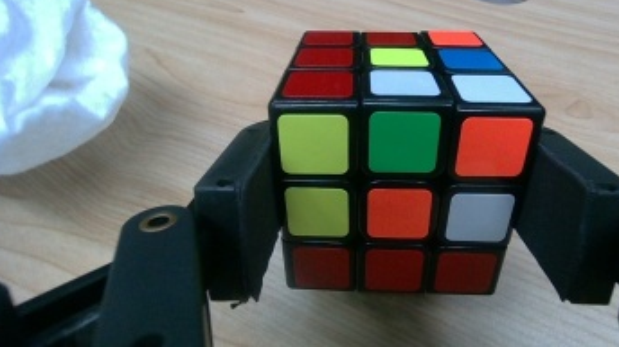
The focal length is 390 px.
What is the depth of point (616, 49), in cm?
22.2
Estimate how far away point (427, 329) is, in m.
0.12
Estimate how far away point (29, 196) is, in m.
0.16
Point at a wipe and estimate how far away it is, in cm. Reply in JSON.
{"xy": [49, 45], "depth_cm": 12.0}
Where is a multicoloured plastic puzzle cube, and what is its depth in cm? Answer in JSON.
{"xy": [407, 117], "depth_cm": 7.7}
